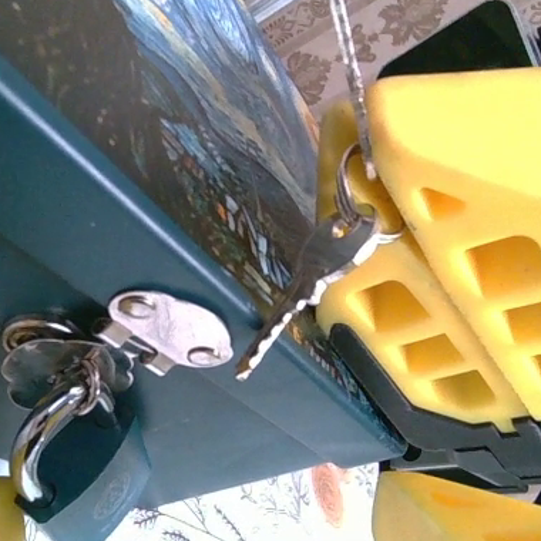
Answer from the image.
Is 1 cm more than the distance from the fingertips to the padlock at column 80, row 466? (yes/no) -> no
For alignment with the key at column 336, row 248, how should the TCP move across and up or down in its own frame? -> right by 2.0 cm, then up by 4.3 cm
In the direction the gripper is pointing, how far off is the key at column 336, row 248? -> 0.6 cm
